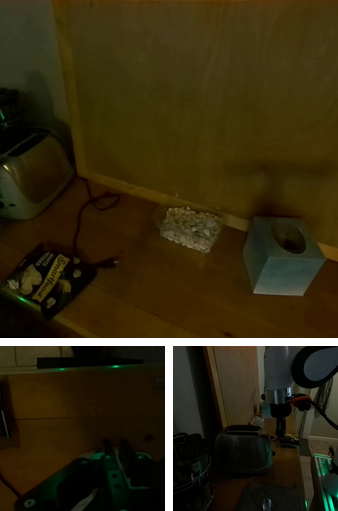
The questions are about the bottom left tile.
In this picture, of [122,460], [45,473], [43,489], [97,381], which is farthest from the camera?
[45,473]

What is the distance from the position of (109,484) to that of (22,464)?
0.911 ft

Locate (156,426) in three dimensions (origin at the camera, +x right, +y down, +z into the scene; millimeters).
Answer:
(133, -3, 298)

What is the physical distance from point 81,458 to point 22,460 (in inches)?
9.44

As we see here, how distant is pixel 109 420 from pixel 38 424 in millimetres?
130

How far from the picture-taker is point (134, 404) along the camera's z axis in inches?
11.56

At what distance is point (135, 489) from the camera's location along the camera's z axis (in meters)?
0.10

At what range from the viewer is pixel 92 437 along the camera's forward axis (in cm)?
31.0

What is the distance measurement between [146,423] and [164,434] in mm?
38

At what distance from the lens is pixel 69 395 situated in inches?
11.73

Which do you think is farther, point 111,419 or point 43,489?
point 111,419

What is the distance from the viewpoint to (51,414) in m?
0.31

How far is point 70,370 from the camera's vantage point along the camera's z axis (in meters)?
0.29

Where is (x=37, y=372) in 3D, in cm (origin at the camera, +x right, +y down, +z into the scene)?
(-7.9, -9.8, 29.5)

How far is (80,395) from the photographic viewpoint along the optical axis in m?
0.30

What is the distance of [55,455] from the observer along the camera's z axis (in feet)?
1.06

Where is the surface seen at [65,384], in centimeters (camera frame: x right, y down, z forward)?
(-2.9, -7.7, 29.5)

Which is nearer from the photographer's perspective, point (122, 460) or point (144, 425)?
point (122, 460)

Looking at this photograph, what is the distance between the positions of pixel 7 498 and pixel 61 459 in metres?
0.14

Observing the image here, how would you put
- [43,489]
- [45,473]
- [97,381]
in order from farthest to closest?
[45,473] > [97,381] > [43,489]

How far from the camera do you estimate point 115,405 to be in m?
0.30

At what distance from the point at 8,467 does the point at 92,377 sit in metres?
0.24
